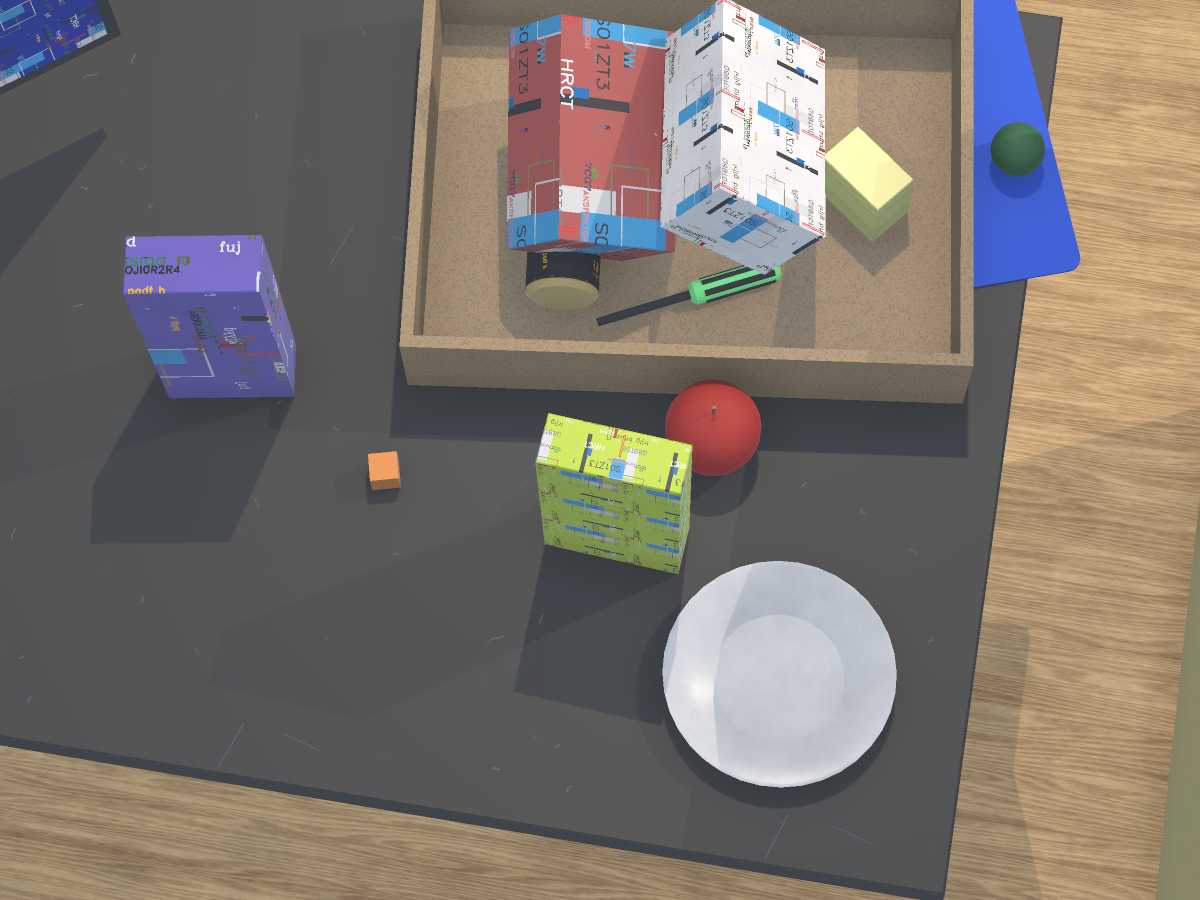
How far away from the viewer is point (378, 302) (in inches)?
83.59

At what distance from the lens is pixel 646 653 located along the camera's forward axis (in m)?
2.031

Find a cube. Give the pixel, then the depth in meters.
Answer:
(384, 470), 2.058 meters

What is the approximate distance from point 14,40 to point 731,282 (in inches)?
21.09

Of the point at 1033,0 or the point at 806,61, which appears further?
the point at 1033,0

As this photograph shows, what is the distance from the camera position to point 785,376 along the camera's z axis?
2.051 m

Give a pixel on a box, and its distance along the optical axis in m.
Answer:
[586,138], 2.027 m

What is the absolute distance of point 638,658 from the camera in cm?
202.9

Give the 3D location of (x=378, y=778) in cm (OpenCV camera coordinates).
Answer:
(-15.3, 22.7, 200.4)

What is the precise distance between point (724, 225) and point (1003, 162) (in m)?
0.254

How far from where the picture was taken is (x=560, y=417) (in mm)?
1902

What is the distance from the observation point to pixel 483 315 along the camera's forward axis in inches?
83.19

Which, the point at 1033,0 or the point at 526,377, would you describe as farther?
the point at 1033,0

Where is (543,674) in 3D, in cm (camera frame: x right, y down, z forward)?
(-3.9, 15.7, 202.7)

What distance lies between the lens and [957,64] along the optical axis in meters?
2.123

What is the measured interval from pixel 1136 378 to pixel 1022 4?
1.412ft

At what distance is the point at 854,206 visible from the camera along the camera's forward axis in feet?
6.903

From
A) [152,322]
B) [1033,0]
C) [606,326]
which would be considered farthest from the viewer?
[1033,0]

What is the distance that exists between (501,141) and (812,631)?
0.440 metres
